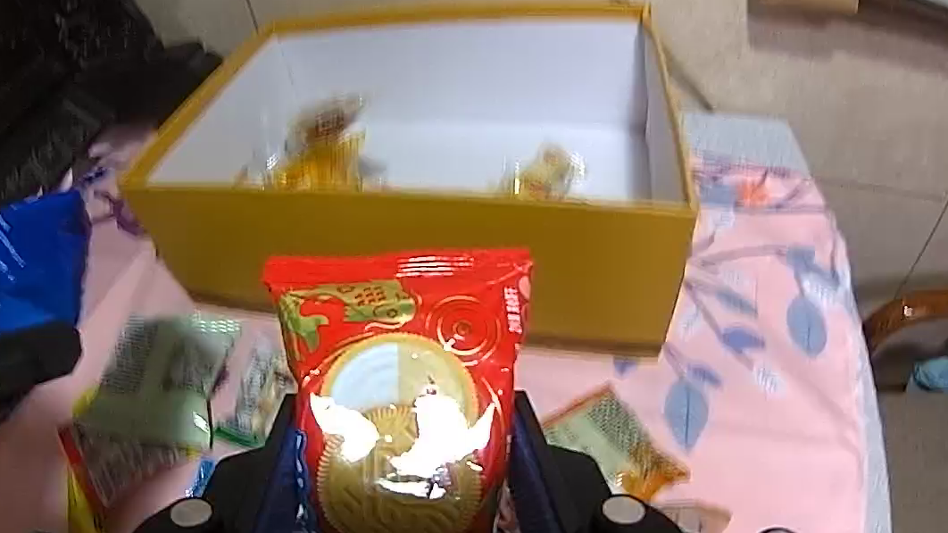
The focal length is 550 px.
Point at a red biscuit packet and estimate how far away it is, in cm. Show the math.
Position in the image: (403, 347)
Opposite edges: (296, 414), (511, 405)
Apparent size = √((511 − 296)² + (414 − 405)²) = 215 px
Real size ≈ 4.6 cm
Depth = focal length × real size / apparent size = 550 × 4.6 / 215 = 11.8 cm
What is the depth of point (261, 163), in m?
0.46
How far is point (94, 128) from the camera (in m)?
0.51
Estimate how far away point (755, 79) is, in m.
0.41
